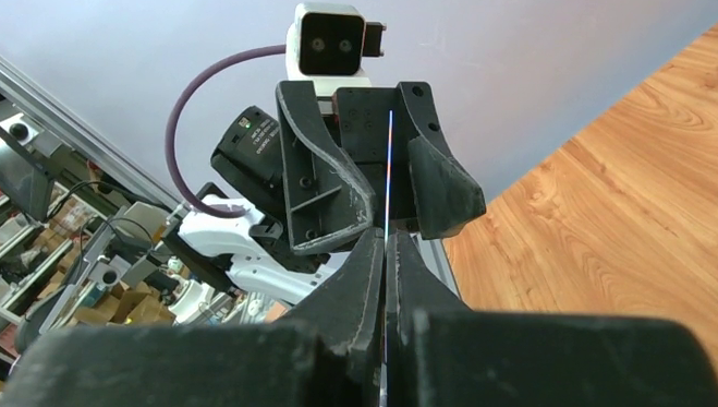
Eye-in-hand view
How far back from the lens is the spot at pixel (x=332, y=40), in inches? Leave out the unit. 11.7
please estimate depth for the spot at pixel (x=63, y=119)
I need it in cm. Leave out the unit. 72.7
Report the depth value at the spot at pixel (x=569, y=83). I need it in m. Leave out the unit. 0.721
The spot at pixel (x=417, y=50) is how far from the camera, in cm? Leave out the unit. 69.9
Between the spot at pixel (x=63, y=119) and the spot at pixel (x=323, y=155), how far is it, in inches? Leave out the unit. 26.1
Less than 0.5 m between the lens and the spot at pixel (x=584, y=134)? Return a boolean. false
